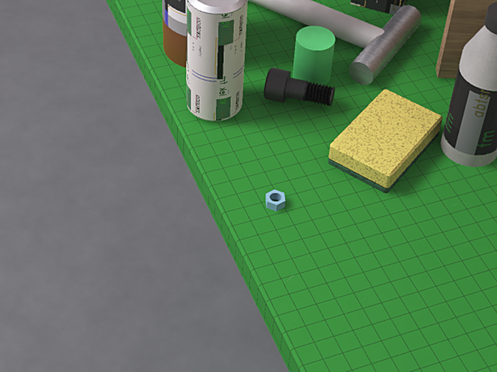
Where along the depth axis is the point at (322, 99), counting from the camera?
1.020 m
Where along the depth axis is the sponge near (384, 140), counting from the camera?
0.971 m
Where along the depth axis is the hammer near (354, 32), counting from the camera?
1.084 m
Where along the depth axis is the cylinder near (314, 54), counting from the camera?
1.023 m
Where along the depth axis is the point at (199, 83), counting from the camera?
0.980 m
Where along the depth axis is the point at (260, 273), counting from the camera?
0.891 m
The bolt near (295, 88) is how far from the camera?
1.019 m
